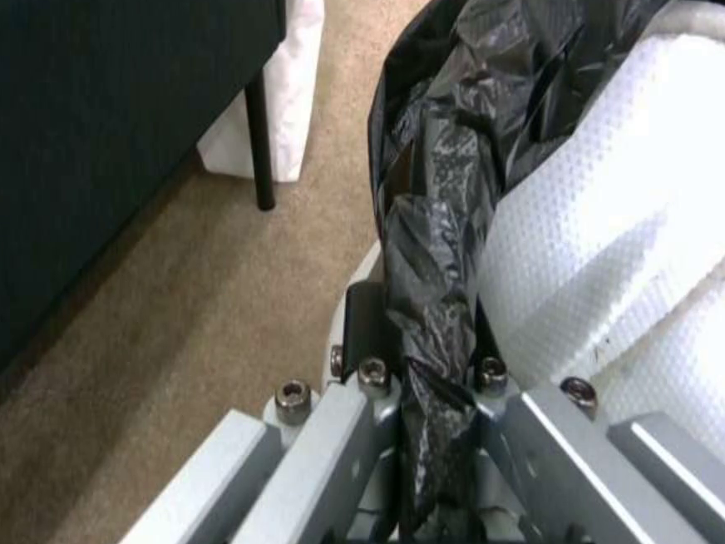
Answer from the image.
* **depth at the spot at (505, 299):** 158 mm.
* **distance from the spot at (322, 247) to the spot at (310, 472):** 486 mm.
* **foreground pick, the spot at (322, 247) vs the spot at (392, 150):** The spot at (392, 150).
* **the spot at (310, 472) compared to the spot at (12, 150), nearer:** The spot at (310, 472).
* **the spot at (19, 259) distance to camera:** 253 mm.
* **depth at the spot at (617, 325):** 142 mm.
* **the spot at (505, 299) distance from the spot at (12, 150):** 269 mm.
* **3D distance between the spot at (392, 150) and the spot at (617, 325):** 93 mm.
